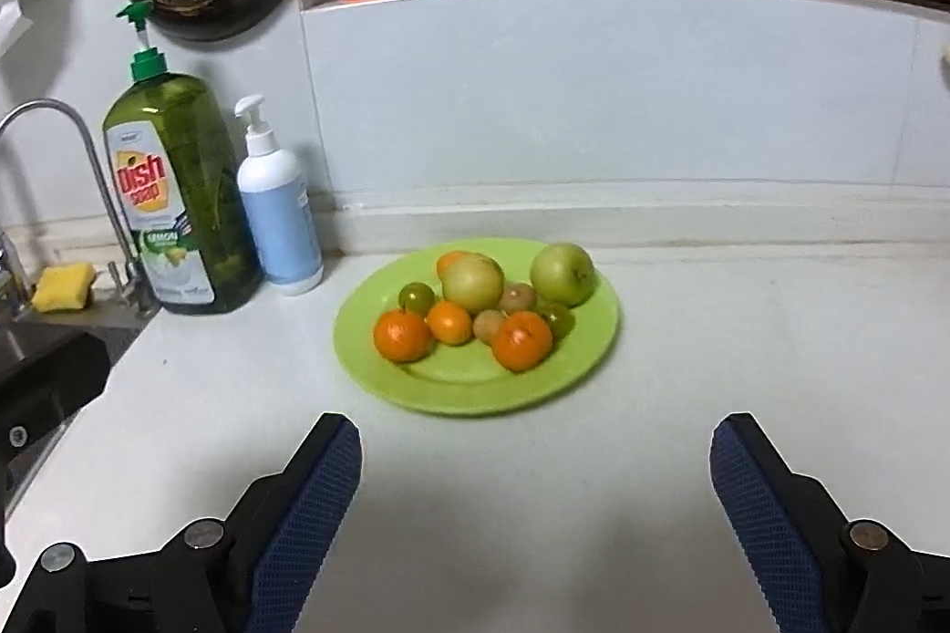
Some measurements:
Which sits closer to the frame's right border: the green detergent bottle at [170, 149] or the green apple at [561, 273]? Answer in JSON.
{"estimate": "the green apple"}
When a scanner sweeps this picture from top to bottom, does it reach the green apple earlier than the green detergent bottle at [170, 149]? Answer in JSON.
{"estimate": "no"}
After rotating the photo 90 degrees clockwise, is the green detergent bottle at [170, 149] higher or lower than the green apple? Answer in JSON.
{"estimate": "higher"}
